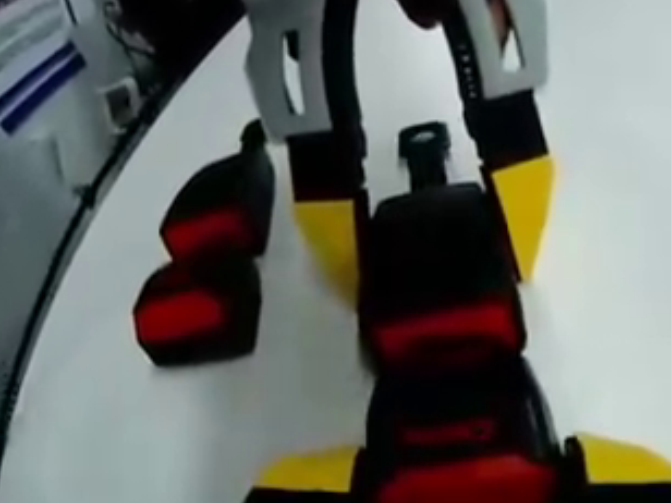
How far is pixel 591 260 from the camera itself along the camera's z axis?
157 mm

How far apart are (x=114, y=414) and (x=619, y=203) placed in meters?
0.244

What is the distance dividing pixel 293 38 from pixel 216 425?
137mm

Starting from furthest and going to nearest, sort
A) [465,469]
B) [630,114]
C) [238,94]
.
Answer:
[238,94] > [630,114] > [465,469]

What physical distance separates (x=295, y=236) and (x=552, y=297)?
12.4 centimetres

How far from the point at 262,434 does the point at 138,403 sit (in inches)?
2.66

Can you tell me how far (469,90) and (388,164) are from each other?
11.1 centimetres

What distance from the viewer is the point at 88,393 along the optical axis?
19.6 centimetres

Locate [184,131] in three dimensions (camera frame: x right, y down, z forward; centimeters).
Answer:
(-13.7, -10.2, 38.3)

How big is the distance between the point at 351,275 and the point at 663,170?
156 millimetres

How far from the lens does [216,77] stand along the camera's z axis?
1.572 ft

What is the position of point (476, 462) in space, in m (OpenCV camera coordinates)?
(0.031, 0.051, 0.097)

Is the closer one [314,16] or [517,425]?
[517,425]

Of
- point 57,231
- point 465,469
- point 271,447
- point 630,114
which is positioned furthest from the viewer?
point 57,231

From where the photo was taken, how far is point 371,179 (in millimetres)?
240

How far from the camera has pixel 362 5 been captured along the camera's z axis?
0.540m

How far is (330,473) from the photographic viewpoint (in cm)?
9.2

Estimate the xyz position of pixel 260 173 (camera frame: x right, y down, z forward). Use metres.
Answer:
(-0.040, -0.040, 0.234)

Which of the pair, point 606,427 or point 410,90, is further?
point 410,90

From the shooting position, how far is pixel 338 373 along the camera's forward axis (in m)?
0.161

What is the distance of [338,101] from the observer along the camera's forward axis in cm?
14.3

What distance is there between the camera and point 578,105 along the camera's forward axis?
236 mm
